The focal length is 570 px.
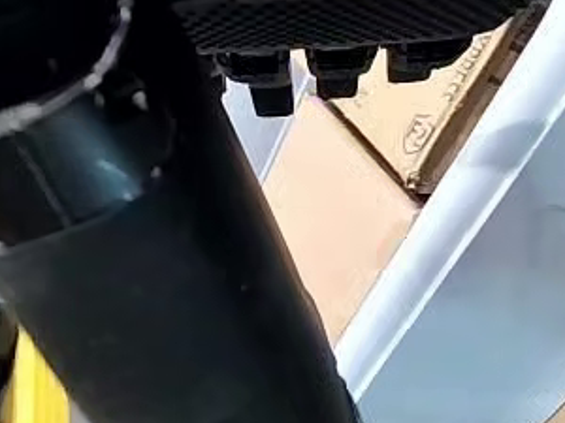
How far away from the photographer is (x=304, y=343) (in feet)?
0.240

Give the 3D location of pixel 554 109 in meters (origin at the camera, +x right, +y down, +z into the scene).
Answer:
(0.130, -0.049, 0.277)

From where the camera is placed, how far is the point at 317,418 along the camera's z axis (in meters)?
0.075

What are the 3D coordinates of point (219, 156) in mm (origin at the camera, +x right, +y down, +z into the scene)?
(-7, -6, 63)

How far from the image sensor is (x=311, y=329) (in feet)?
0.247

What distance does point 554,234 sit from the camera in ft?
1.062

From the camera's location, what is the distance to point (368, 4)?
0.065 meters

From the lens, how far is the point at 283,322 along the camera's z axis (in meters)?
0.070

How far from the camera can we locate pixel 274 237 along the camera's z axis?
0.231 ft

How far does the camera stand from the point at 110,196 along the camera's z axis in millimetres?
56

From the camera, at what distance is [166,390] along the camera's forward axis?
6.6 cm

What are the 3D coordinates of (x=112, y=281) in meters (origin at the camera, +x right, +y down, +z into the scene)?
(-0.018, 0.007, 0.059)
